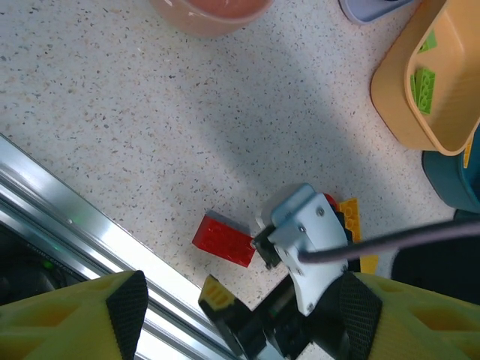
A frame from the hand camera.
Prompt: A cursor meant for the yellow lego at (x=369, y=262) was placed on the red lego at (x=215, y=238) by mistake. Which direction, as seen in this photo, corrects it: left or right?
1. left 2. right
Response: 2.

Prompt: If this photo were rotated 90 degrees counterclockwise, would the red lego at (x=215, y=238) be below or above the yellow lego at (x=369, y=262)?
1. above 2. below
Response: 2.

